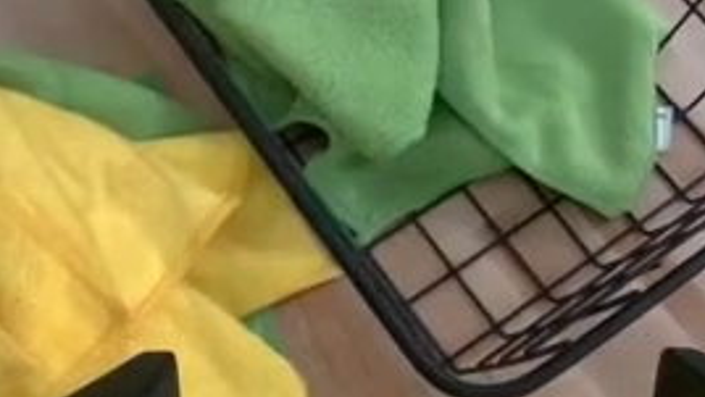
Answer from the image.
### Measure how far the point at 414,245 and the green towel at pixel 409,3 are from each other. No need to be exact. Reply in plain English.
The point at 414,245 and the green towel at pixel 409,3 are 10 cm apart.

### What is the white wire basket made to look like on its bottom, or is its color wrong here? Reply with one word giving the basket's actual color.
Black

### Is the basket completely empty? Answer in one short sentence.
No, there is cloth inside it.

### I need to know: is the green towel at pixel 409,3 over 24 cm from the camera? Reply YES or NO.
YES.

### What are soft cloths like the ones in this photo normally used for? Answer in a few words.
Wiping and cleaning surfaces

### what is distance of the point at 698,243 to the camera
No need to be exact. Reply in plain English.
The point at 698,243 sits 36 cm from the camera.

